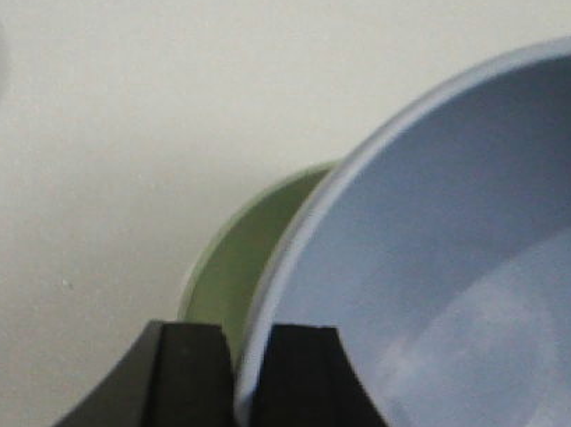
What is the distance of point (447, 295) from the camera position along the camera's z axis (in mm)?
163

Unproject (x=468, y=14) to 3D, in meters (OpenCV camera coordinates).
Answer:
(0.077, -0.085, 0.299)

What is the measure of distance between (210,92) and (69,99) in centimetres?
5.5

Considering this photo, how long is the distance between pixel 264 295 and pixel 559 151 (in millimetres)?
73

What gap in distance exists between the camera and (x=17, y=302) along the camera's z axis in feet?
0.813

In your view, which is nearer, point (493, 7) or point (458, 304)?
point (458, 304)

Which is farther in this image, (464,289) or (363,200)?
(464,289)

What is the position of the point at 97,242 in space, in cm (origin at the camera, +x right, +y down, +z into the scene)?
(-7.1, 1.1, 25.6)

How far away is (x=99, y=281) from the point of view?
0.254 m

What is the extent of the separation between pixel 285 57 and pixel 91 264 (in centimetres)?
11.4

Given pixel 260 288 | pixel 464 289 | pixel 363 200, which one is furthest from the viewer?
pixel 464 289

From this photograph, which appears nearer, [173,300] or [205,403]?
[205,403]

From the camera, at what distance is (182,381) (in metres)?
0.097

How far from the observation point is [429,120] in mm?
132

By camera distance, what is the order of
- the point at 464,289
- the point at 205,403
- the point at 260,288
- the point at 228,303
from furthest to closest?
the point at 228,303 > the point at 464,289 > the point at 260,288 > the point at 205,403

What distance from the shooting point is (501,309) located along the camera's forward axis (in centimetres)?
16.5

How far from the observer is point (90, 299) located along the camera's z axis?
9.93 inches

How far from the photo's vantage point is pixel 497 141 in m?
0.141

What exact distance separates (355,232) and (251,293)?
0.281ft

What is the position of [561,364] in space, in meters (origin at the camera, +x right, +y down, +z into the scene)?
(0.065, 0.036, 0.168)

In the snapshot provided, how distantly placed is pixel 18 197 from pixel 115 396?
18.6 cm

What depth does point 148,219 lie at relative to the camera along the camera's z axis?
260mm

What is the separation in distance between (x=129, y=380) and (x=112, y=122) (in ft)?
0.613
